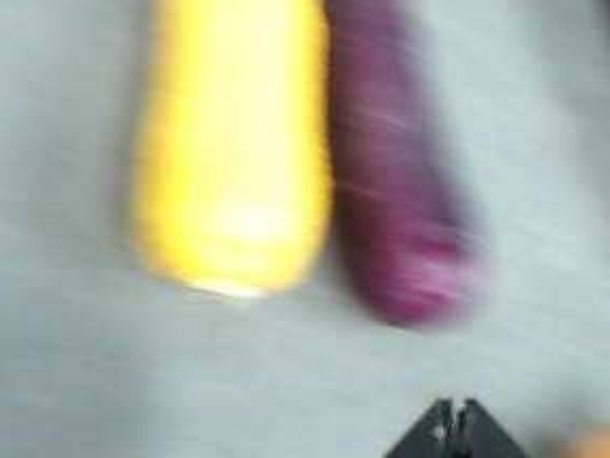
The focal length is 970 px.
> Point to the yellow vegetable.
(230, 105)
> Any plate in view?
No.
